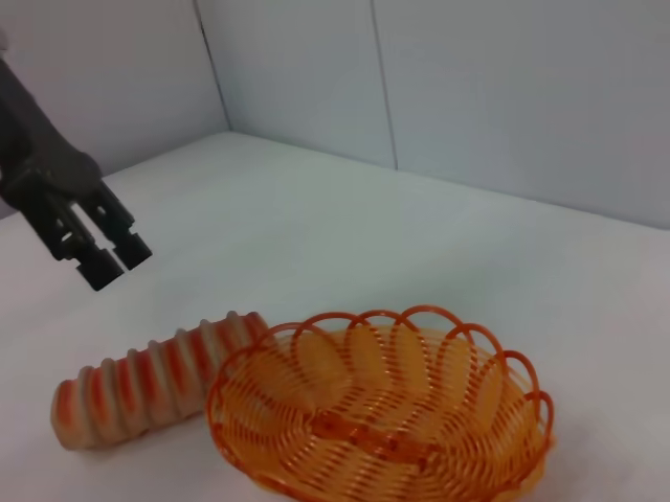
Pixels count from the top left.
the spot at pixel (x=621, y=130) depth from viewpoint: 47 centimeters
the spot at pixel (x=51, y=480) depth estimate: 38 centimeters
depth at the spot at pixel (x=313, y=203): 67 centimeters
